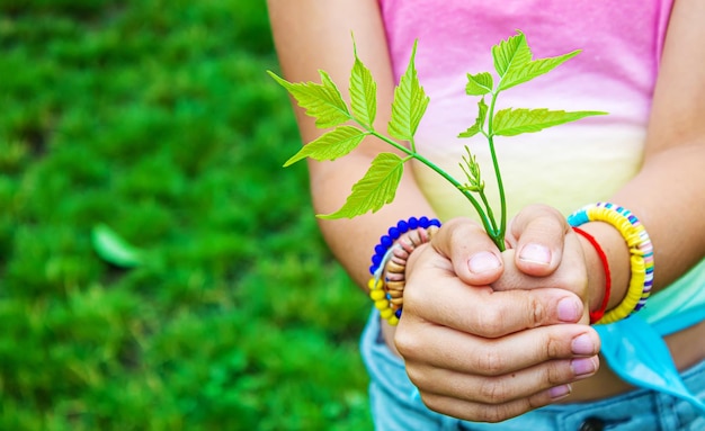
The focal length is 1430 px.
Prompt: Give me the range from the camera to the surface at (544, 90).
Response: ~76 centimetres

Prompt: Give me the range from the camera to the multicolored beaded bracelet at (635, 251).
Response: ~67 centimetres

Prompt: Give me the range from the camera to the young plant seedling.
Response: ~58 centimetres

